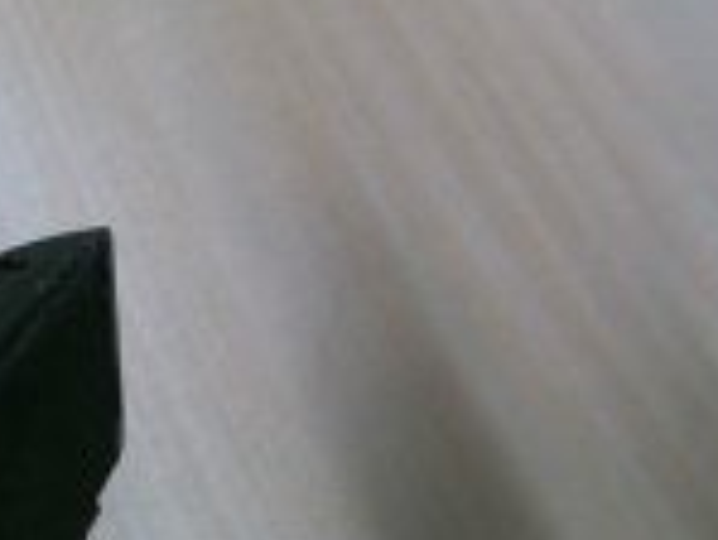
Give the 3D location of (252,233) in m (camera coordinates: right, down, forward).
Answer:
(-0.015, -0.005, 0.147)

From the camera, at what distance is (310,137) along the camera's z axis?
14.8cm

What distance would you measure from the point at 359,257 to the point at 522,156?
2.6 cm

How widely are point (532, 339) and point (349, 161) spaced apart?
35 millimetres

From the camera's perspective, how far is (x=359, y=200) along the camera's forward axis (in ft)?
0.478

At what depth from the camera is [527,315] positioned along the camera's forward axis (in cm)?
14.0

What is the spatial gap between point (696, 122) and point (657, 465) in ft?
0.151

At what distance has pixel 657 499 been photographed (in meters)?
0.134

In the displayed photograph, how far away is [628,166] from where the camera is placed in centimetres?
14.1

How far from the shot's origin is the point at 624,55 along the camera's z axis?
14.3cm

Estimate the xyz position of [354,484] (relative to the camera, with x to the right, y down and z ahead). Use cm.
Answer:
(0.0, 2.8, 14.1)

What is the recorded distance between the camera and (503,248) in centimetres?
14.2

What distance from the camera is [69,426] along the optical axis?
8.6 cm

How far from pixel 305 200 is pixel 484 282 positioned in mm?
27

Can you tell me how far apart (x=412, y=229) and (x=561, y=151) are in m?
0.023

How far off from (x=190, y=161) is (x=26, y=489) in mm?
78

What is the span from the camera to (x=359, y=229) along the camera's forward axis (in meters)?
0.145

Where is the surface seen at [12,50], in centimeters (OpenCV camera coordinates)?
(-5.1, -3.3, 15.7)
